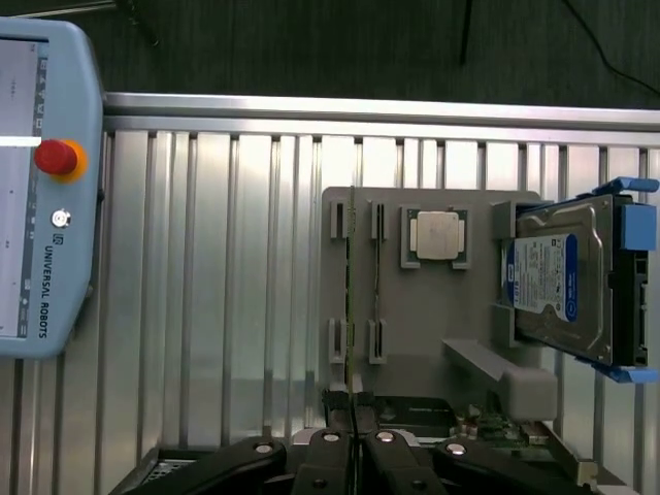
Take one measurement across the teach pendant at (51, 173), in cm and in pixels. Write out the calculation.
Real span ≈ 29.4 cm
Edges: (51, 21), (51, 356)
Apparent span = 356 - 21 = 335 px
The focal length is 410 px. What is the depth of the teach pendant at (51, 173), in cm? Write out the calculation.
Distance = focal length * real span / apparent span = 410 * 29.4 / 335 = 36.0 cm
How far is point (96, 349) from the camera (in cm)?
38.2
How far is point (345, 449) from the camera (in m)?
0.101
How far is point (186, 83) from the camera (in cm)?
124.0
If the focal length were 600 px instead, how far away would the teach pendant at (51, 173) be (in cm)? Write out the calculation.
Distance = focal length * real span / apparent span = 600 * 29.4 / 335 = 52.7 cm
